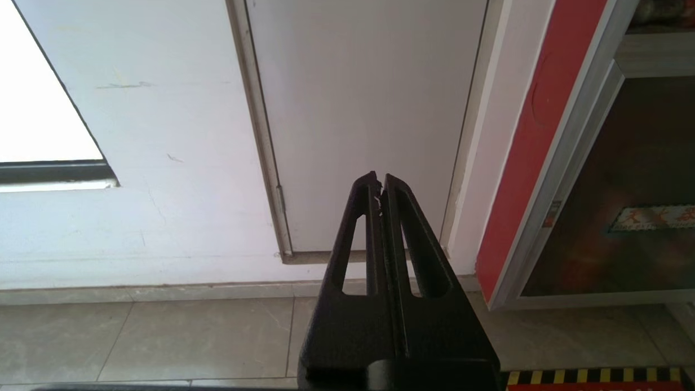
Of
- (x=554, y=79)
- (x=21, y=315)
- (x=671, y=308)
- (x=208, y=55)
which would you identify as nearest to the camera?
(x=554, y=79)

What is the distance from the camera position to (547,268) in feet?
3.292

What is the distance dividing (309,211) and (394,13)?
618 millimetres

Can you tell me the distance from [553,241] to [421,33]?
60.8 centimetres

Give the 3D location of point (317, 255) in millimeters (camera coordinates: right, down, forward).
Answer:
(-106, 211, 1288)

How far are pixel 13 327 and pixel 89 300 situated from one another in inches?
10.57

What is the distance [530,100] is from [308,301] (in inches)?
38.48

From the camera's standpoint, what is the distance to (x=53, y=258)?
4.207 ft

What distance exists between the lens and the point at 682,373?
2.327 feet

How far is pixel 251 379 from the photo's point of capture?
45.60 inches

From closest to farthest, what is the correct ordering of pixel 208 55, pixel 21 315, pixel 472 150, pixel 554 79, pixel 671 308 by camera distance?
pixel 554 79
pixel 208 55
pixel 472 150
pixel 671 308
pixel 21 315

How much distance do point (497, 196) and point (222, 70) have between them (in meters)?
0.788

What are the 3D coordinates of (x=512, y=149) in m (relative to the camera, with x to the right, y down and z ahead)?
(0.421, -0.118, 0.932)

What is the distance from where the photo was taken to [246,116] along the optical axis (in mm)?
911

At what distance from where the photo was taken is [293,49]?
0.828 m

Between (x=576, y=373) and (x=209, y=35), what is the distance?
1245 mm

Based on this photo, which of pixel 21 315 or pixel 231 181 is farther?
pixel 21 315

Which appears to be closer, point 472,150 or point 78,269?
point 472,150

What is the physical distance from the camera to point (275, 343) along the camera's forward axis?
123.8 cm

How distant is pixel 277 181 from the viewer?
3.540 ft

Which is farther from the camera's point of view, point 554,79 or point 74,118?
point 74,118

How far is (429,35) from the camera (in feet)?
2.647

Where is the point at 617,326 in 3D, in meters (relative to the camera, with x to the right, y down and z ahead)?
(0.907, 0.440, 1.210)
